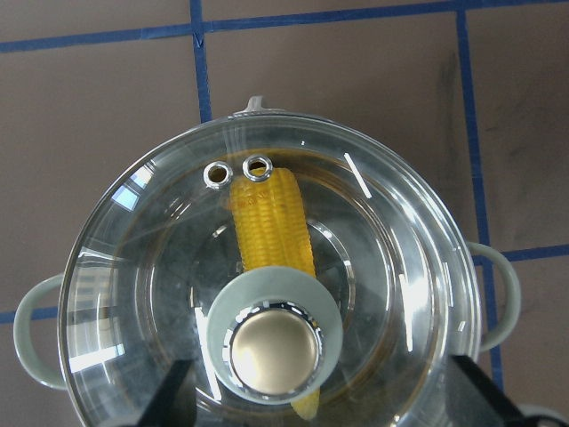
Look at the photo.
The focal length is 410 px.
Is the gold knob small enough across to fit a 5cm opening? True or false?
True
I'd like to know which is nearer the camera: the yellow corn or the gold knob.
The gold knob
